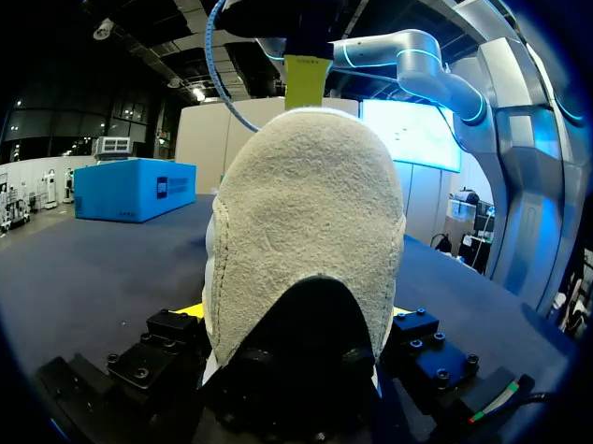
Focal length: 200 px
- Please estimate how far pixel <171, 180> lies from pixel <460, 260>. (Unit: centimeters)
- ~269.3 cm
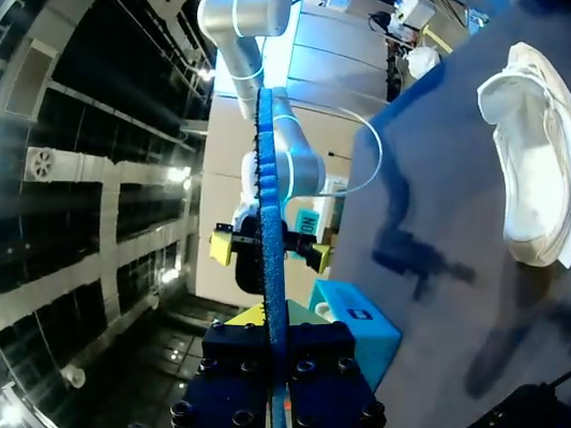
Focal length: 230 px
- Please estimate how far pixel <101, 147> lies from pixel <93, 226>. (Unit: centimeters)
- ~183.1 cm
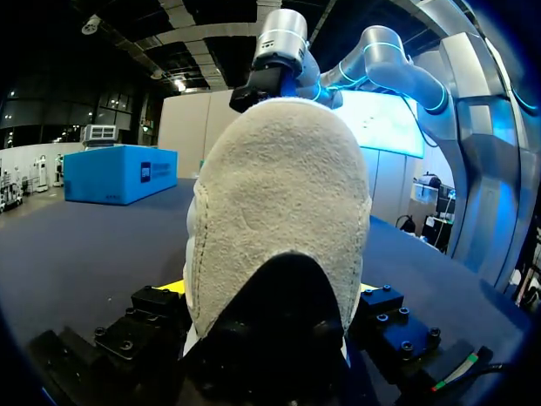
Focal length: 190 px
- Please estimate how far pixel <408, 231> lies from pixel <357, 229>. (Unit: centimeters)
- ~275.3 cm
